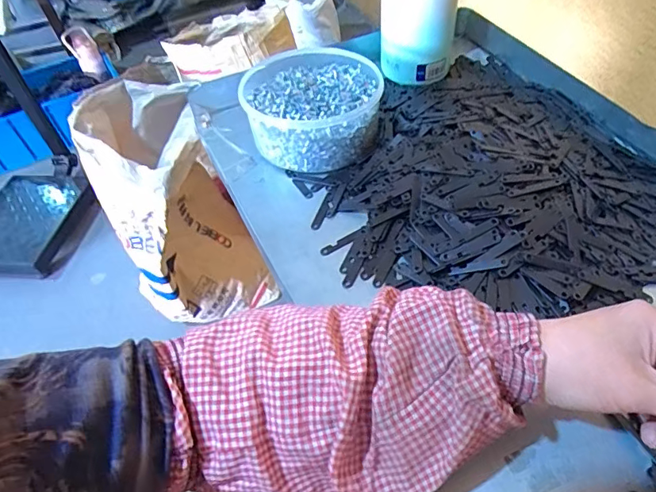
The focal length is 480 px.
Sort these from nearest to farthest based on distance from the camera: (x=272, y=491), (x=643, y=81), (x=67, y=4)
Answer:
(x=272, y=491)
(x=643, y=81)
(x=67, y=4)

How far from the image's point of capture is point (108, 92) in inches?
45.91

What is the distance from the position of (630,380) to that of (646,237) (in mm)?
220

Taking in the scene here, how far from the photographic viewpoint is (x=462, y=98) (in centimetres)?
56.4

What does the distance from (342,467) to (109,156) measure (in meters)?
0.91

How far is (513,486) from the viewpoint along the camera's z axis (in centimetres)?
29.7

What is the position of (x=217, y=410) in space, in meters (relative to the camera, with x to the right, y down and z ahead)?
(-0.064, 0.096, 0.287)

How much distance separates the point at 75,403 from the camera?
0.26 meters

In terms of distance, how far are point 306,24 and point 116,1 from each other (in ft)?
2.58

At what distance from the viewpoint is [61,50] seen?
2.03m

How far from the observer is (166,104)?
49.82 inches

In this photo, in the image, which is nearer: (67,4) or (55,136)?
(55,136)

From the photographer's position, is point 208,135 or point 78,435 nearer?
point 78,435

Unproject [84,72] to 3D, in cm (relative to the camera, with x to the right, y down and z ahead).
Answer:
(-96.1, -68.8, 199.5)

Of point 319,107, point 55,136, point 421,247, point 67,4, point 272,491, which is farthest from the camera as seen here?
point 67,4

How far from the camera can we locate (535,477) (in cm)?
29.9

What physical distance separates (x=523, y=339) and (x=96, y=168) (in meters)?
0.99

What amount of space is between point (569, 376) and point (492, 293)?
0.420 ft

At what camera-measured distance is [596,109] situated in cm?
52.8

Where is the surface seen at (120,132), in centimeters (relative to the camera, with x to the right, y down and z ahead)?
(-49.9, -27.7, 121.4)

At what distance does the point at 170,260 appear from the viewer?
1.22 meters

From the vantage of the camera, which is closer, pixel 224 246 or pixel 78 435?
pixel 78 435

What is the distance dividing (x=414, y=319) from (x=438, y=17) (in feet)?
1.32
